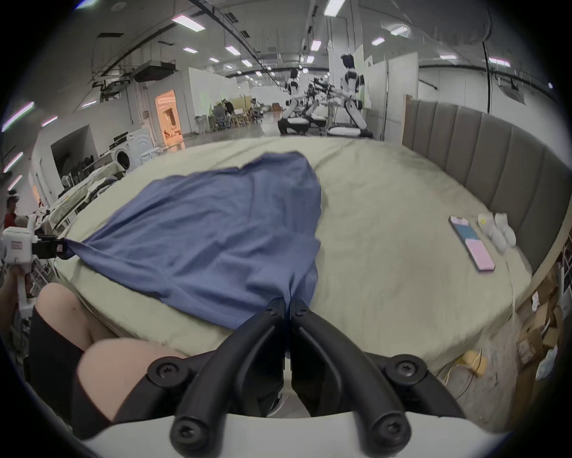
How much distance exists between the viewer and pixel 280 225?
274mm

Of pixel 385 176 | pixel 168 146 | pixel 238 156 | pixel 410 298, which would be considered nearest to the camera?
pixel 410 298

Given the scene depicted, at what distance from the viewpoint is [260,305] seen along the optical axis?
0.499 feet

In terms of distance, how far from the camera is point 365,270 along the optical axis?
0.219m

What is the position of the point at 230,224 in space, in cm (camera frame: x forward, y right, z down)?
(28.1, -9.5, -0.7)

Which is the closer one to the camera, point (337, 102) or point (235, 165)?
point (235, 165)

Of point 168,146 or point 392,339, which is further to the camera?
point 168,146

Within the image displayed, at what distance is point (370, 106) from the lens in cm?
256.8

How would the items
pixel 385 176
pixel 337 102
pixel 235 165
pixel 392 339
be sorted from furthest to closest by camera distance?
pixel 337 102 → pixel 235 165 → pixel 385 176 → pixel 392 339

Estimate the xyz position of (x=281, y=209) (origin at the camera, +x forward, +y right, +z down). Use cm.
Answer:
(30.8, -0.8, -3.6)

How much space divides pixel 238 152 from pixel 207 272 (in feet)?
2.209

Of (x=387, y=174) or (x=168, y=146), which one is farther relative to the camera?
(x=168, y=146)

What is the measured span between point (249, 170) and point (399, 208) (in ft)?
1.360

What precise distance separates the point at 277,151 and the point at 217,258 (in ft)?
1.937

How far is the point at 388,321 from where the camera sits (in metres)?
0.160

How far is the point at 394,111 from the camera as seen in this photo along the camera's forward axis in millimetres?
2099

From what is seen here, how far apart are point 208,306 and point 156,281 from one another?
3.86 inches

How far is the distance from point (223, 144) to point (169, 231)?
867 mm

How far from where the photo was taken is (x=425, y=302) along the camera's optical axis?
16.7cm

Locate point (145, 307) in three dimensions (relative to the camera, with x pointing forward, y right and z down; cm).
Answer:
(17.1, -20.1, 11.3)

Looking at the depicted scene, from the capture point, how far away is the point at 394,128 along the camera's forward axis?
2.258 metres

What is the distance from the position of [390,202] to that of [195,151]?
1.047 meters

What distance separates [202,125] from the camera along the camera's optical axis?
19.137 feet
